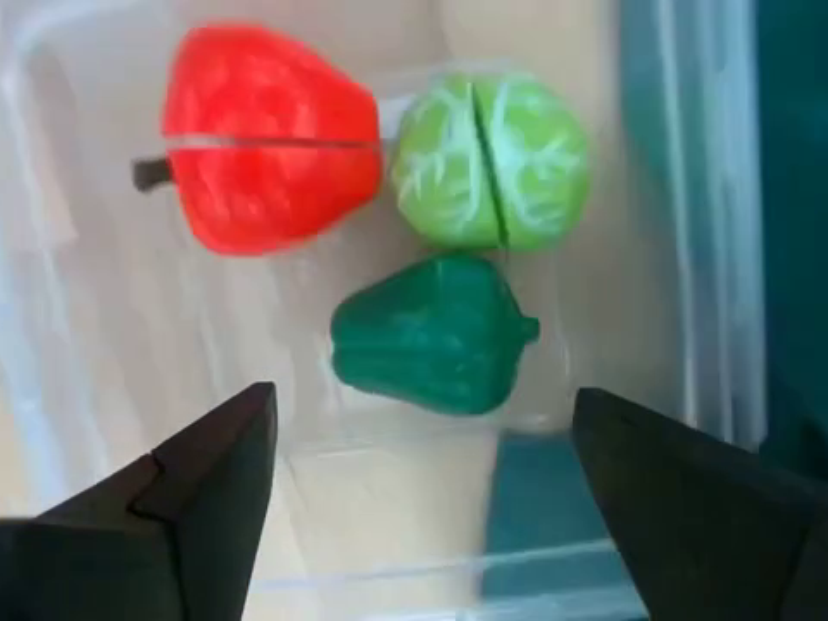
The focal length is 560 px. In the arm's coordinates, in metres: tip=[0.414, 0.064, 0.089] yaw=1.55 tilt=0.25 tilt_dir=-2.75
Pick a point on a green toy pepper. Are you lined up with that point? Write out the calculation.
Green toy pepper: pixel (432, 333)
Where the gripper would land: (423, 366)
Error right in the image ≈ 0.002 m
Error up in the image ≈ 0.009 m
Image right, in the arm's axes = (cos(yaw), sin(yaw)) = (cos(1.55), sin(1.55)) = (0.021, 1.000)
Image up, in the arm's axes = (-sin(yaw), cos(yaw)) = (-1.000, 0.021)
Move = error right · image right + error up · image up = 0.002 · (0.021, 1.000) + 0.009 · (-1.000, 0.021) = (-0.009, 0.002) m
Target = tip + move = (0.414, 0.064) + (-0.009, 0.002) = (0.405, 0.066) m
Distance to move = √((-0.009)² + 0.002²) = 0.009 m
Lined up (within 0.02 m)? 0.009 < 0.02, so yes
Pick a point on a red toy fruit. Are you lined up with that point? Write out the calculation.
Red toy fruit: pixel (282, 171)
Where the gripper would land: (423, 366)
Error right in the image ≈ -0.034 m
Error up in the image ≈ 0.049 m
Image right, in the arm's axes = (cos(yaw), sin(yaw)) = (cos(1.55), sin(1.55)) = (0.021, 1.000)
Image up, in the arm's axes = (-sin(yaw), cos(yaw)) = (-1.000, 0.021)
Move = error right · image right + error up · image up = -0.034 · (0.021, 1.000) + 0.049 · (-1.000, 0.021) = (-0.050, -0.033) m
Target = tip + move = (0.414, 0.064) + (-0.050, -0.033) = (0.364, 0.031) m
Distance to move = √((-0.050)² + (-0.033)²) = 0.060 m
Lined up (within 0.02 m)? 0.060 ≥ 0.02, so no
